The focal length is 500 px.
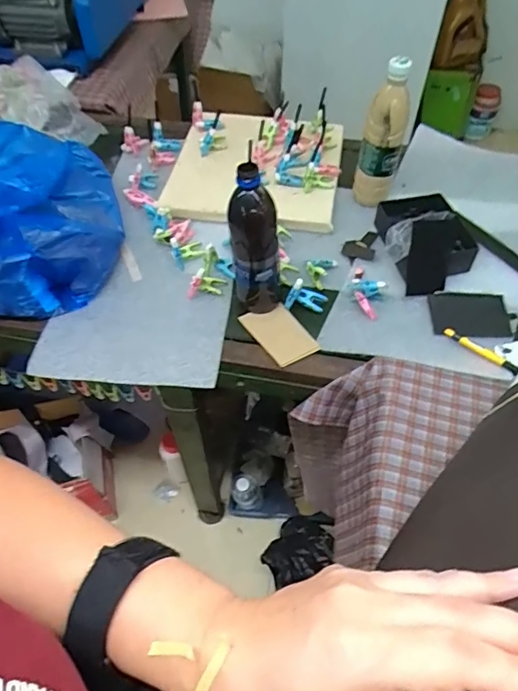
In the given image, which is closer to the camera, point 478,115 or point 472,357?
point 472,357

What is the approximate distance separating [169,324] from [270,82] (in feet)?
6.400

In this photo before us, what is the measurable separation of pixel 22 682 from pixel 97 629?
0.188 feet

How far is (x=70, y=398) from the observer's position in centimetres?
120.1

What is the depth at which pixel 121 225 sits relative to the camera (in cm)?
78.4

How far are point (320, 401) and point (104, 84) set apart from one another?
35.65 inches

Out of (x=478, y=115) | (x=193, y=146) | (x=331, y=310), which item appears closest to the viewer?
(x=331, y=310)

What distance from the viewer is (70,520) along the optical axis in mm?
257

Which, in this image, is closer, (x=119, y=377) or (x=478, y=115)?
(x=119, y=377)

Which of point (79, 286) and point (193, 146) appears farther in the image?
point (193, 146)

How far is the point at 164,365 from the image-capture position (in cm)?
65.8

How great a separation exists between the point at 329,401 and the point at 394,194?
450mm

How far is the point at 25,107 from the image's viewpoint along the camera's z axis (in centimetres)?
94.2

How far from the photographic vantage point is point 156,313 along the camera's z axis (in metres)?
0.727

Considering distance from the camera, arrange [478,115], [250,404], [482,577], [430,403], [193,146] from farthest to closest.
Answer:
1. [478,115]
2. [250,404]
3. [193,146]
4. [430,403]
5. [482,577]

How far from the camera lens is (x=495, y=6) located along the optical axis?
216.9cm

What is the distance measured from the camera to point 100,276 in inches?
28.38

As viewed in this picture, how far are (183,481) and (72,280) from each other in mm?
772

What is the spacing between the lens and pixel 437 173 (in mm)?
940

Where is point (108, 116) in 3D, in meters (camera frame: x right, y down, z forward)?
(-0.322, -0.488, 1.060)

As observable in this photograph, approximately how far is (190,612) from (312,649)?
63 millimetres

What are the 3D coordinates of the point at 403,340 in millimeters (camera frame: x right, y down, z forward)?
(204, -8, 699)

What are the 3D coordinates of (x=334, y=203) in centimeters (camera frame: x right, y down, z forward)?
(13.3, -24.9, 87.1)
